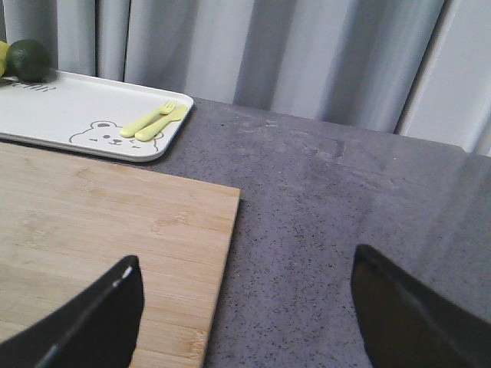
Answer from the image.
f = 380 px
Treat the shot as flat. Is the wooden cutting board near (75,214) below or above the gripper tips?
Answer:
The wooden cutting board near (75,214) appears above the gripper tips in the shot.
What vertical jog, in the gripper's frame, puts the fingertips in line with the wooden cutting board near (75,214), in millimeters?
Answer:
Move the gripper 88 millimeters down.
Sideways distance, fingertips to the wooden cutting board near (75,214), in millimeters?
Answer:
My estimate is 161 millimeters left.
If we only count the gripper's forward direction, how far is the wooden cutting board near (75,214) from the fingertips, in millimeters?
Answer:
221 millimeters.
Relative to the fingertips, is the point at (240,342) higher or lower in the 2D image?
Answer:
In the 2D image, the point at (240,342) appears lower than the fingertips.
